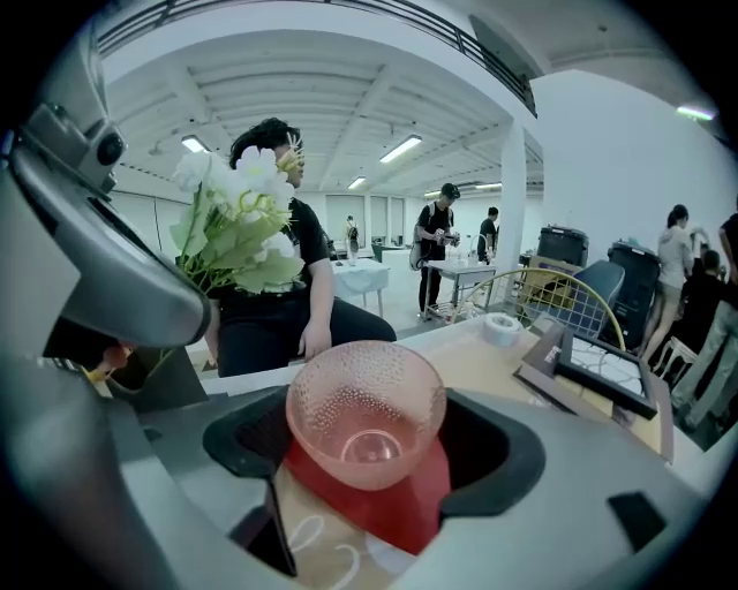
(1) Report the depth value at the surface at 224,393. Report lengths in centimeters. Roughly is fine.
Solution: Roughly 17 centimeters.
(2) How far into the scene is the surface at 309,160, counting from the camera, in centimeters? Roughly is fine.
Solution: Roughly 297 centimeters.
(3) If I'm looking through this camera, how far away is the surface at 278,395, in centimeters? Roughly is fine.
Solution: Roughly 7 centimeters.
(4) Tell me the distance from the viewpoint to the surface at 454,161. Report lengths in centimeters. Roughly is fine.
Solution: Roughly 286 centimeters.
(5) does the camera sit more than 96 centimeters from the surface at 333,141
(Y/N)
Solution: Y.
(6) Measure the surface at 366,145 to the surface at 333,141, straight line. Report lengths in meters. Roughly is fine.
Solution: Roughly 0.58 meters.
